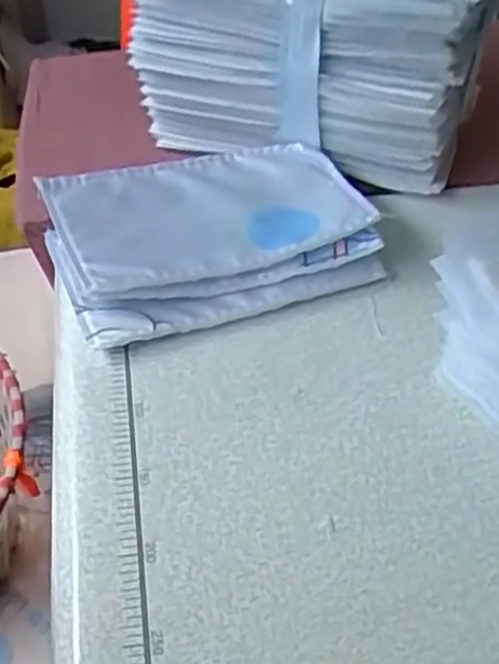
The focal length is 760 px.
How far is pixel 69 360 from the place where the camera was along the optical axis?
1.596ft

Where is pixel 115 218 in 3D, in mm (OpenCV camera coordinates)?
(-93, -77, 542)

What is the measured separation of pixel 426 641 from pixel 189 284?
0.885ft

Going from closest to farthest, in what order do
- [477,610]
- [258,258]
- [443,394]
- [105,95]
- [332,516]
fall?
1. [477,610]
2. [332,516]
3. [443,394]
4. [258,258]
5. [105,95]

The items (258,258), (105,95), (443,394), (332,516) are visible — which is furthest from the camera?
(105,95)

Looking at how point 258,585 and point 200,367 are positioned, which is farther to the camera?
point 200,367

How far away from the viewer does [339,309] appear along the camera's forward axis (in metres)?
0.52

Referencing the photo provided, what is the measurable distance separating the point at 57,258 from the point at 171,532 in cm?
24.0

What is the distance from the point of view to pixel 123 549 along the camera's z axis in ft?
1.26

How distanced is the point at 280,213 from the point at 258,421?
17.2 centimetres

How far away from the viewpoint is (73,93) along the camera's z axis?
0.81 meters

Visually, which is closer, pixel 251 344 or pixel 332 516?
pixel 332 516

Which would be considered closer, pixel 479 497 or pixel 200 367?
pixel 479 497

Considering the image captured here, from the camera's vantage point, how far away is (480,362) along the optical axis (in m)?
0.44

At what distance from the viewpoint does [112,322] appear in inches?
19.50

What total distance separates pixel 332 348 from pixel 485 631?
206 millimetres

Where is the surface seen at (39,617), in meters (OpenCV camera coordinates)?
(-0.240, 0.324, 0.823)

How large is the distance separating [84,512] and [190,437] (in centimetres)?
7.6

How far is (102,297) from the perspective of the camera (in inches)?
19.49

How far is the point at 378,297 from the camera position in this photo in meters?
0.54

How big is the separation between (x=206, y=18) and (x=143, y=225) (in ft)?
0.48

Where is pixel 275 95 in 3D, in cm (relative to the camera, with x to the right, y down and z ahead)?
(1.9, -17.2, 59.8)

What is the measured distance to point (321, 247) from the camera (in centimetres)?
52.9
